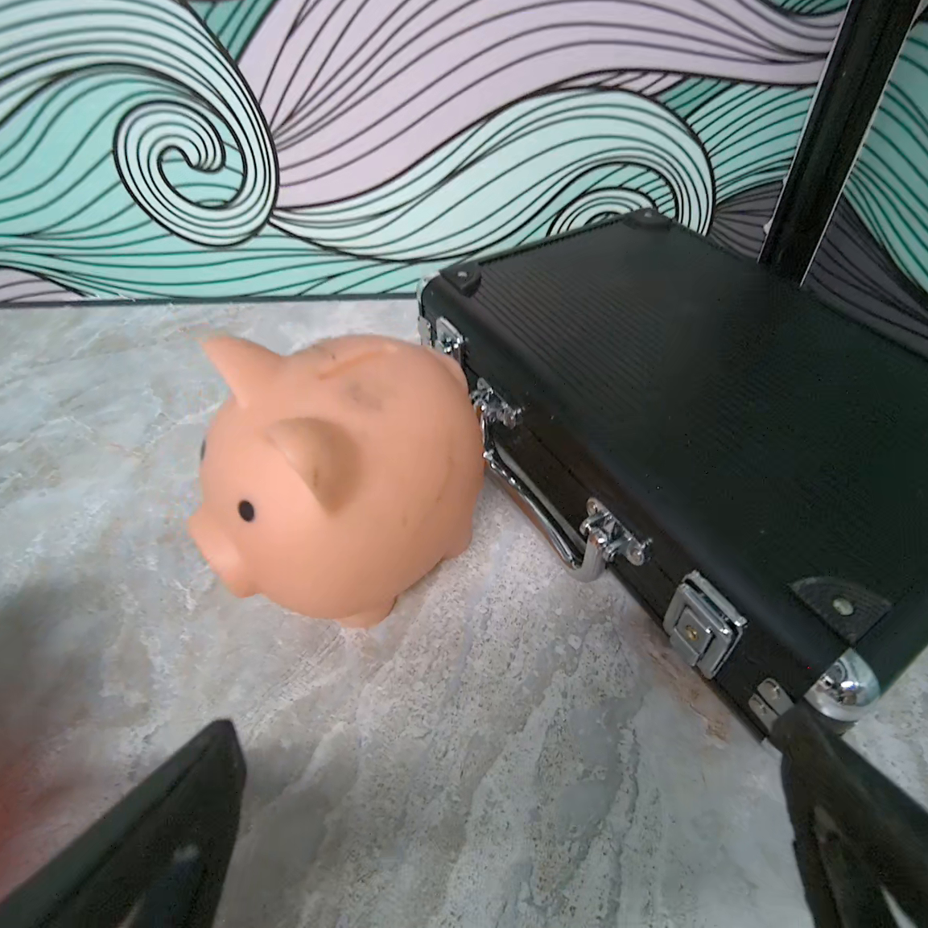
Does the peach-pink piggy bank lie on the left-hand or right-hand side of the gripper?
Left.
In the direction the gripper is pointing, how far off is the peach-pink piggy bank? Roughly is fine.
0.10 m.
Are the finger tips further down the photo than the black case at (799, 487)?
Yes.
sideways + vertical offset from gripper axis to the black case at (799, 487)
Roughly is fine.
Right by 0.13 m / down by 0.04 m.
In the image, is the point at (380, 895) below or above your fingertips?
Below.
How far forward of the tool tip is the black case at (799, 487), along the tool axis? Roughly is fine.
0.14 m.
